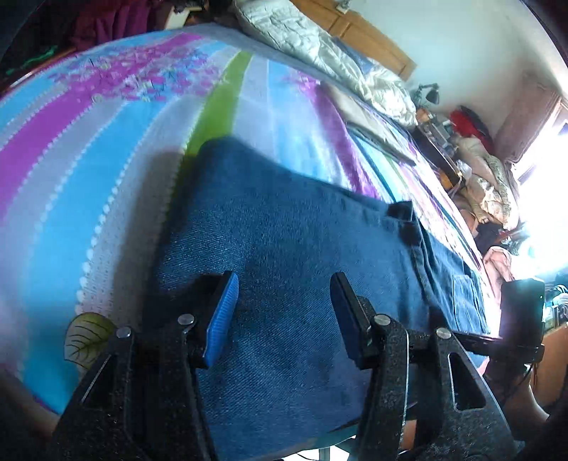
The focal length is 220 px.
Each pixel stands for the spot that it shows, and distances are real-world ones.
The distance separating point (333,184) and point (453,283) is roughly three hundred two millimetres.
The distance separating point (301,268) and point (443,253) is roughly three hundred fifty-eight millimetres.
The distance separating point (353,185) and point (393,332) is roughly two hundred seventy-four millimetres.
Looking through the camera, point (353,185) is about three hundred twelve millimetres away.
